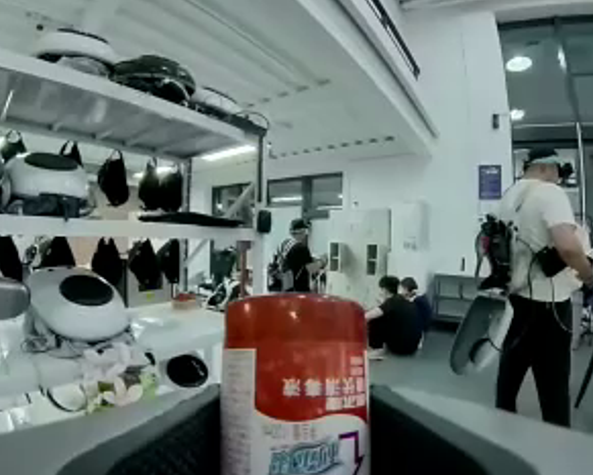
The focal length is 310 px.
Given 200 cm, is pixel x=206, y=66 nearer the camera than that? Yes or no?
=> no
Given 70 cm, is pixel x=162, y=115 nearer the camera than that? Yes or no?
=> no
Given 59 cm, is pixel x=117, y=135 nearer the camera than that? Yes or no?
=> no
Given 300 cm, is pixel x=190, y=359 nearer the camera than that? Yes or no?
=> yes
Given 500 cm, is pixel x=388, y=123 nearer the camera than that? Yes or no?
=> yes
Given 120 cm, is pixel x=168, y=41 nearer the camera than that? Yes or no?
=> no
